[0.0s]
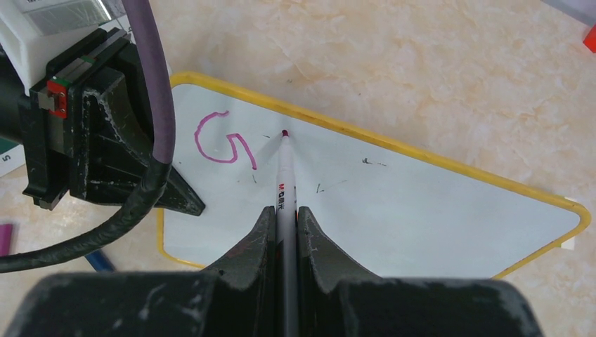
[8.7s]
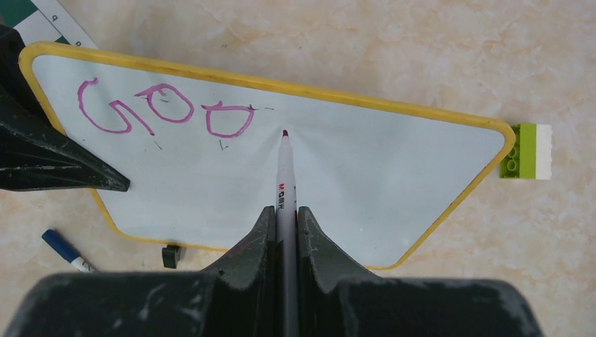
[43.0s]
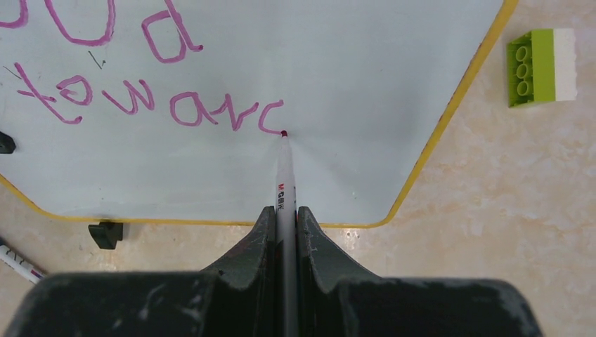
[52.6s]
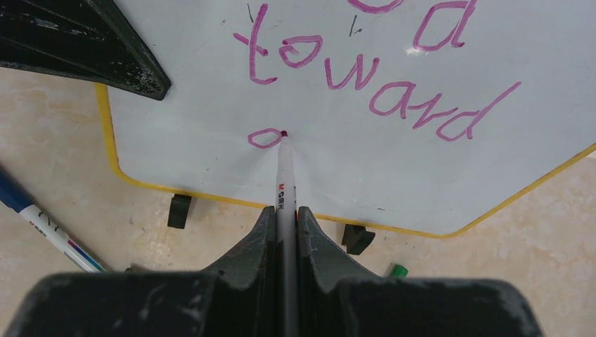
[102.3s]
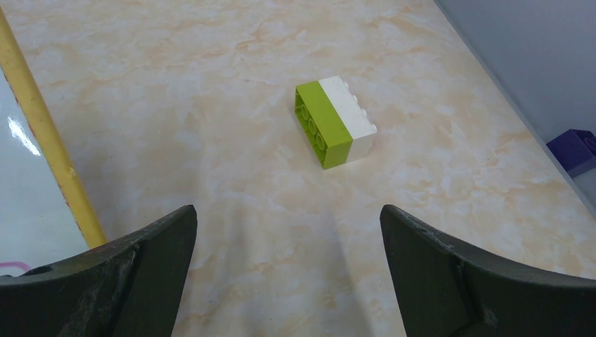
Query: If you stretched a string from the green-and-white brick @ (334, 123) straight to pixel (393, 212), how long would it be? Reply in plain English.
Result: I'd say 10.4 centimeters.
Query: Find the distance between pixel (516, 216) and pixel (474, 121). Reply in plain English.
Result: About 9.3 centimeters apart.
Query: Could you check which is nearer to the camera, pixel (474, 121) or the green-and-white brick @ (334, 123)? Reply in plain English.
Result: The green-and-white brick @ (334, 123) is nearer.
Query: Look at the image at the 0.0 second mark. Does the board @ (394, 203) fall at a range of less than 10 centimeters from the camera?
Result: No.
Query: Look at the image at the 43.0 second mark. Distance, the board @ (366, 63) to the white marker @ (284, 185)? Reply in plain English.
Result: ~7.1 centimeters
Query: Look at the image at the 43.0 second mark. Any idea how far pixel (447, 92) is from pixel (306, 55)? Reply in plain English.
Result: My estimate is 7.7 centimeters.
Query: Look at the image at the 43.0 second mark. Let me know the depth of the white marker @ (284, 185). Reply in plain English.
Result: It's 14.9 centimeters away.
